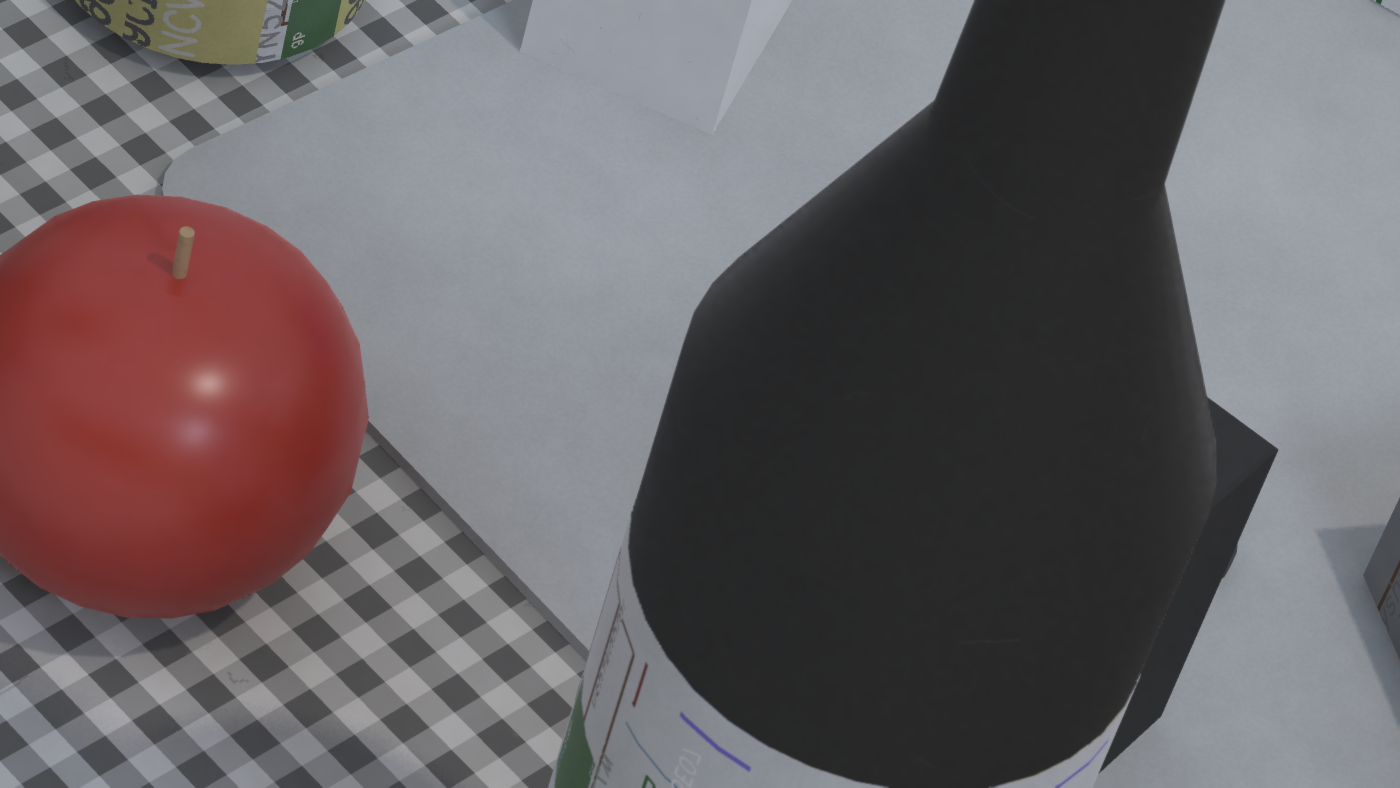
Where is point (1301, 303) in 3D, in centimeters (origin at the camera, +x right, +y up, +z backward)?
(11.7, 1.8, -99.7)

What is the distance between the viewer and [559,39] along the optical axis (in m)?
0.99

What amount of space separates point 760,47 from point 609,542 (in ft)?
0.43

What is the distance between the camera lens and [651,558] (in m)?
0.71

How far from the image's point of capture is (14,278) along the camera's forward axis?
2.816 feet

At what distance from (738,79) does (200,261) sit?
6.78 inches

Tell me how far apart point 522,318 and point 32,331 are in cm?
12.9

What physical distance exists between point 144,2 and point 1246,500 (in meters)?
0.24

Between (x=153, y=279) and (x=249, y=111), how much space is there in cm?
13.0

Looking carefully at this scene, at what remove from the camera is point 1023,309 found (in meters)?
0.66

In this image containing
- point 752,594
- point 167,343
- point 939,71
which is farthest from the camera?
point 939,71

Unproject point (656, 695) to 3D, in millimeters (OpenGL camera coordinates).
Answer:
(-6, -42, -717)

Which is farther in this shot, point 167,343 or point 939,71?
point 939,71

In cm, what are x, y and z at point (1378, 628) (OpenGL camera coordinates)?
(12.5, -4.3, -94.4)

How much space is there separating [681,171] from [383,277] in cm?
6.8

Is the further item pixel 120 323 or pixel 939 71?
pixel 939 71

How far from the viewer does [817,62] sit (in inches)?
39.92

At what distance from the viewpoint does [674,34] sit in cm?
98.0

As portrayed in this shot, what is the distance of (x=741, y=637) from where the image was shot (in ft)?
2.28

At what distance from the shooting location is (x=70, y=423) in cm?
84.3

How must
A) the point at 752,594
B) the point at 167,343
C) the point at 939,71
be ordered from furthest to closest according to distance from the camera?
the point at 939,71 → the point at 167,343 → the point at 752,594

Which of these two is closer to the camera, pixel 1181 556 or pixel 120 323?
pixel 1181 556

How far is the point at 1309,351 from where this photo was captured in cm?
98.8
